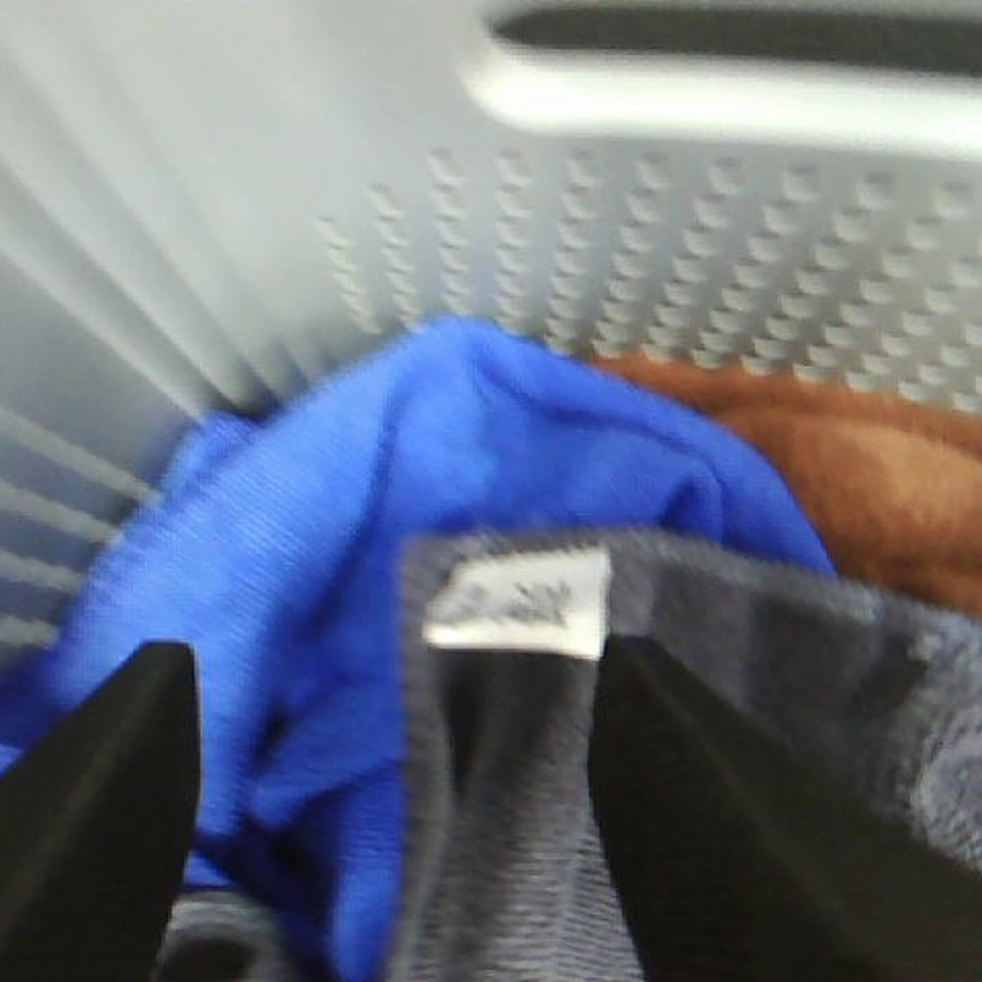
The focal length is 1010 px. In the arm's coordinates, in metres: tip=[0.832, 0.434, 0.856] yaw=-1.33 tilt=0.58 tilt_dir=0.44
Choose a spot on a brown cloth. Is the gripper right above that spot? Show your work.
Brown cloth: at (907, 479)
Where the gripper would land: (410, 701)
Error right in the picture ≈ 0.090 m
Error up in the picture ≈ 0.041 m
Picture right, in the arm's axes = (cos(yaw), sin(yaw)) = (cos(-1.33), sin(-1.33)) = (0.238, -0.971)
Picture up, in the arm's axes = (-sin(yaw), cos(yaw)) = (0.971, 0.238)
Move = error right × picture right + error up × picture up = 0.090 × (0.238, -0.971) + 0.041 × (0.971, 0.238) = (0.061, -0.078) m
New position = tip + move = (0.832, 0.434) + (0.061, -0.078) = (0.893, 0.356) m
Distance to move = √(0.061² + (-0.078)²) = 0.099 m
Lined up (within 0.02 m)? 0.099 ≥ 0.02, so no
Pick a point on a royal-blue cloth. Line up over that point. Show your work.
Royal-blue cloth: at (356, 514)
Where the gripper would land: (410, 701)
Error right in the picture ≈ -0.012 m
Error up in the picture ≈ 0.032 m
Picture right, in the arm's axes = (cos(yaw), sin(yaw)) = (cos(-1.33), sin(-1.33)) = (0.238, -0.971)
Picture up, in the arm's axes = (-sin(yaw), cos(yaw)) = (0.971, 0.238)
Move = error right × picture right + error up × picture up = -0.012 × (0.238, -0.971) + 0.032 × (0.971, 0.238) = (0.028, 0.019) m
New position = tip + move = (0.832, 0.434) + (0.028, 0.019) = (0.860, 0.453) m
Distance to move = √(0.028² + 0.019²) = 0.034 m
Lined up before the move (within 0.02 m)? 0.034 ≥ 0.02, so no
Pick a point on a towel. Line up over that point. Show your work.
Towel: at (845, 706)
Where the gripper would land: (410, 701)
Error right in the picture ≈ 0.065 m
Error up in the picture ≈ 0.001 m
Picture right, in the arm's axes = (cos(yaw), sin(yaw)) = (cos(-1.33), sin(-1.33)) = (0.238, -0.971)
Picture up, in the arm's axes = (-sin(yaw), cos(yaw)) = (0.971, 0.238)
Move = error right × picture right + error up × picture up = 0.065 × (0.238, -0.971) + 0.001 × (0.971, 0.238) = (0.016, -0.063) m
New position = tip + move = (0.832, 0.434) + (0.016, -0.063) = (0.848, 0.371) m
Distance to move = √(0.016² + (-0.063)²) = 0.065 m
Lined up before the move (within 0.02 m)? 0.065 ≥ 0.02, so no
